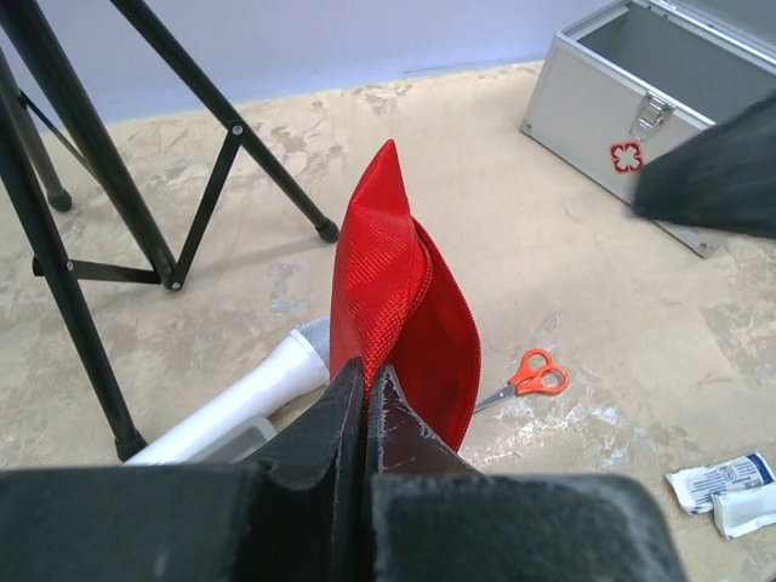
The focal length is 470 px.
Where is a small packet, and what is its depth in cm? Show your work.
Position in the image: (742, 512)
Opposite edges: (742, 491), (750, 531)
Apparent size = √((750 − 742)² + (531 − 491)²) = 41 px
Physical size ≈ 2.8 cm
Distance from the camera = focal length × physical size ÷ apparent size = 470 × 2.8 ÷ 41 = 32.1 cm
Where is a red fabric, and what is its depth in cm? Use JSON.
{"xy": [400, 309], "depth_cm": 14.2}
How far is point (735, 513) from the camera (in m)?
0.339
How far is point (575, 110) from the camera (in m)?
0.495
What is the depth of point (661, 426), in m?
0.382
